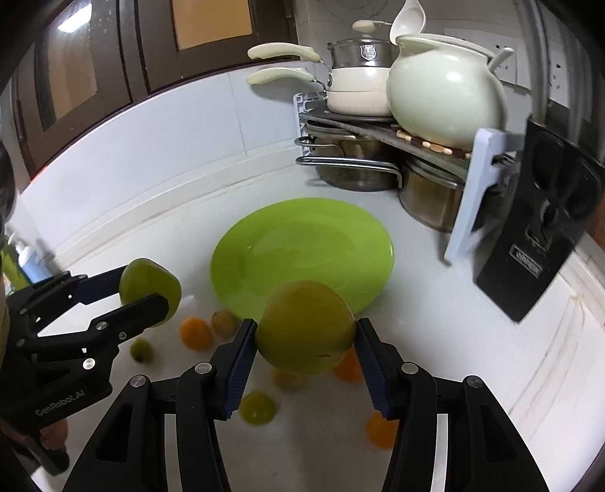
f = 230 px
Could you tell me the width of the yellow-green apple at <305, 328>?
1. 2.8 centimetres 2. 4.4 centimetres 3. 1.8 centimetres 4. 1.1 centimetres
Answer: 2. 4.4 centimetres
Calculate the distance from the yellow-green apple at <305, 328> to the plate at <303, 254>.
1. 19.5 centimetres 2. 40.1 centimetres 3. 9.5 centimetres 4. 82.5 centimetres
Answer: 1. 19.5 centimetres
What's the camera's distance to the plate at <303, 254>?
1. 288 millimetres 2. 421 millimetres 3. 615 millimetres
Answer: 1. 288 millimetres
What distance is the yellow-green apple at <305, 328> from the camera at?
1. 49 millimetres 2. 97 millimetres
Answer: 2. 97 millimetres
